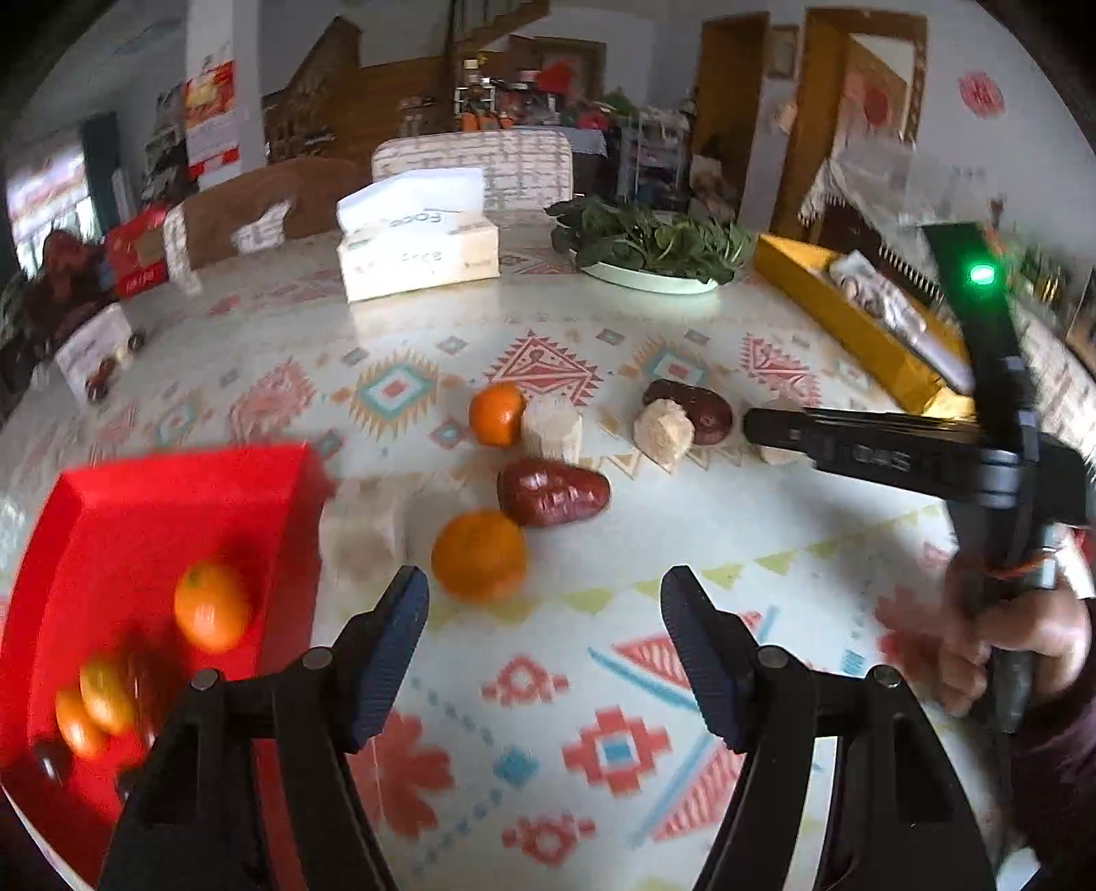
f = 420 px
the wrinkled dark-red date-like fruit at column 552, row 492 width across = 27 millimeters
camera range to the wrinkled dark-red date-like fruit at column 552, row 492 = 166 millimeters
the wrinkled dark-red date-like fruit at column 552, row 492 major axis length = 48 millimeters
